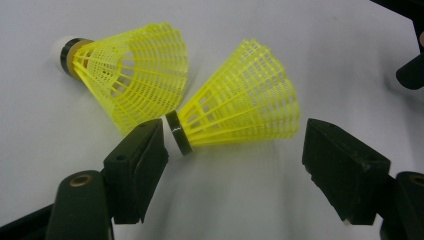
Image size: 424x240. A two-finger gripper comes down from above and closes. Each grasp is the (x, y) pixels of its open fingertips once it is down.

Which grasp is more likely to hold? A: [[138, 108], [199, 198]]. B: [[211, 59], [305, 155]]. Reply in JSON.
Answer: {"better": "B", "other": "blocked"}

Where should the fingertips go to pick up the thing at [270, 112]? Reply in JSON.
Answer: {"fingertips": [[201, 66], [308, 148]]}

